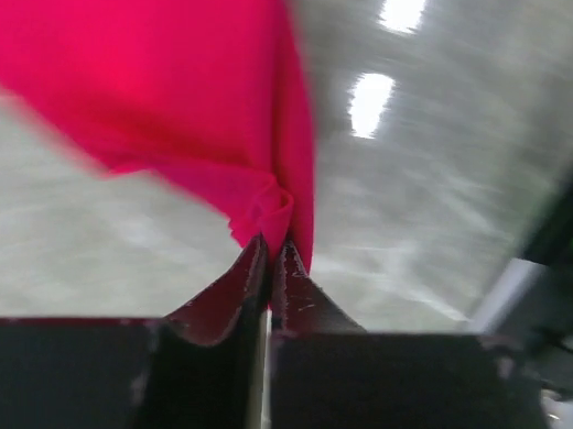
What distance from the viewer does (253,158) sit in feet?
0.575

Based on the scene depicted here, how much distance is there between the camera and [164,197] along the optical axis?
0.195 m

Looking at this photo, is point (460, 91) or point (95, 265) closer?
point (460, 91)

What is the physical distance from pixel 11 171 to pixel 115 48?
0.080 meters

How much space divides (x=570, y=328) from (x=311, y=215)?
149 millimetres

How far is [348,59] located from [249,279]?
9.6cm

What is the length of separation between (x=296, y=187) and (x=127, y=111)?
0.244 ft

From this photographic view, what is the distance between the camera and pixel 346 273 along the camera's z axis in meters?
0.215

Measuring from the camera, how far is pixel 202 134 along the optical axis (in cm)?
17.3

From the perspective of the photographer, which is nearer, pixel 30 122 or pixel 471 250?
pixel 30 122

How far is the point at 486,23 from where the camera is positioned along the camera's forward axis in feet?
0.485

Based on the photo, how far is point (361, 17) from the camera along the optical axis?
149mm

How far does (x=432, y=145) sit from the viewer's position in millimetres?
175

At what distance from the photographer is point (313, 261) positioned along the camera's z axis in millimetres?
212

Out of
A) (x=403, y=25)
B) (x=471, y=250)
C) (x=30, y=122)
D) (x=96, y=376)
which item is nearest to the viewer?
(x=96, y=376)

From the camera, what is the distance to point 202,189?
0.189 m

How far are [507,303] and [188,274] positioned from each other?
16.4cm

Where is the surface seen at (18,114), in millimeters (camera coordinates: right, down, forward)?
(-111, -41, 176)

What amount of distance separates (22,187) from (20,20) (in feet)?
0.249

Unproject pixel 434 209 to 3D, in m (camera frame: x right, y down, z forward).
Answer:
(0.066, -0.002, 0.192)

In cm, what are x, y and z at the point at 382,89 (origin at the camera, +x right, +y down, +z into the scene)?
(3.7, -4.8, 16.3)

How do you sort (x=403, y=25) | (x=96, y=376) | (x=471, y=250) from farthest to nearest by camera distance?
(x=471, y=250), (x=403, y=25), (x=96, y=376)

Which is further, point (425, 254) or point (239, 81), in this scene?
point (425, 254)
